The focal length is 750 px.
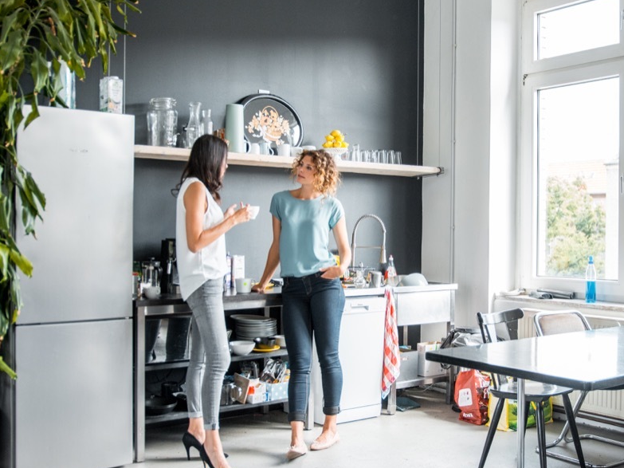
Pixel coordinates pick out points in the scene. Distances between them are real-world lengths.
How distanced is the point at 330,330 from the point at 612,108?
250cm

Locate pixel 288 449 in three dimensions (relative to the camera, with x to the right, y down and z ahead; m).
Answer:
(-0.12, 1.16, 4.09)

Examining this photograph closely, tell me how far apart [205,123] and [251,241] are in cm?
86

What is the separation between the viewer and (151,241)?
15.2 ft

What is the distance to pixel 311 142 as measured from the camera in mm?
5370

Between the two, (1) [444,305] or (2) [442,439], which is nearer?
(2) [442,439]

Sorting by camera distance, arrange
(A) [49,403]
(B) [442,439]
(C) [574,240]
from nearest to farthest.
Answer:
1. (A) [49,403]
2. (B) [442,439]
3. (C) [574,240]

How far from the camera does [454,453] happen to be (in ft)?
13.3

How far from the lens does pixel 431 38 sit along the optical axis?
589cm

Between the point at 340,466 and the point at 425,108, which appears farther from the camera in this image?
the point at 425,108

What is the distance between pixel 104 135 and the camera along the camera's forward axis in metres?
3.78

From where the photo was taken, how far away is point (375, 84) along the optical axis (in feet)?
18.8

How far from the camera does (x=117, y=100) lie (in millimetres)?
4191

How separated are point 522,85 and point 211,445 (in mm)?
3457

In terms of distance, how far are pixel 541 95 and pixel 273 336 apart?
8.72 feet

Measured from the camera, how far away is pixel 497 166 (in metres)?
5.41

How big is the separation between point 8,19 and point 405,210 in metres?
3.34

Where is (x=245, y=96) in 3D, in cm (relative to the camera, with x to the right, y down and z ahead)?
(-43, -91, 502)

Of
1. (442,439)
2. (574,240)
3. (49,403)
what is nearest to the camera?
(49,403)

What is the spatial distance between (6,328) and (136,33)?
198 centimetres

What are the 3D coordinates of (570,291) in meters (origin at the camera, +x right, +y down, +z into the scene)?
(1.79, 0.40, 5.09)

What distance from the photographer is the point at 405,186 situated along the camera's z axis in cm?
588
